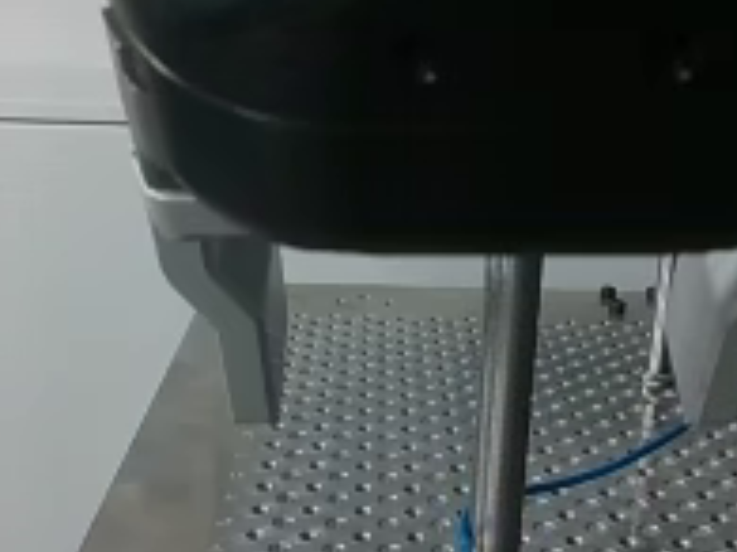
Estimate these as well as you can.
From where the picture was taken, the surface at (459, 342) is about 633 mm away.
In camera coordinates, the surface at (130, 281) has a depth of 1196 mm.
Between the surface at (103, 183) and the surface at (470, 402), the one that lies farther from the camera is the surface at (103, 183).
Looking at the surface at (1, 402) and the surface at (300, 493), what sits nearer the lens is the surface at (300, 493).
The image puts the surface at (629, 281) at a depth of 1181 mm.
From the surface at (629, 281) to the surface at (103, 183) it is 543 mm.
